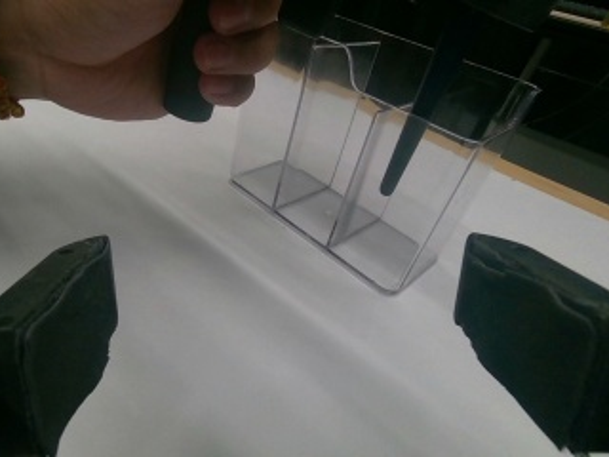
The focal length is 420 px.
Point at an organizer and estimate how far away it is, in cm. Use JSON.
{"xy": [326, 117], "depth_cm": 19.8}
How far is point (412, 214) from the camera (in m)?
0.18
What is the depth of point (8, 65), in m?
0.16
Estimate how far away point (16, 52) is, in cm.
16.0
